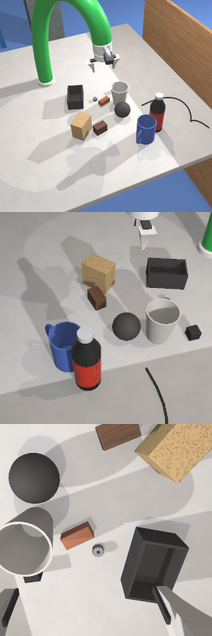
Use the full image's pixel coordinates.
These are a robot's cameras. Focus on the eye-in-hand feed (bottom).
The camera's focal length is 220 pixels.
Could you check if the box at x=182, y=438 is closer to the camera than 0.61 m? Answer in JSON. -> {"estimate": true}
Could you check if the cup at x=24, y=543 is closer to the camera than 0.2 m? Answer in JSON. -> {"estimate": false}
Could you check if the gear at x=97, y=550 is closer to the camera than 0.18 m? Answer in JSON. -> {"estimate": false}
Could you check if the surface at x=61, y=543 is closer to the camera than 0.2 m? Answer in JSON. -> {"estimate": false}
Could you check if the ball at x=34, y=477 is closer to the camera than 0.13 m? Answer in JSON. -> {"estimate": false}
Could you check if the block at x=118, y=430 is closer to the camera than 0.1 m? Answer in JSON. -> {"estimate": false}
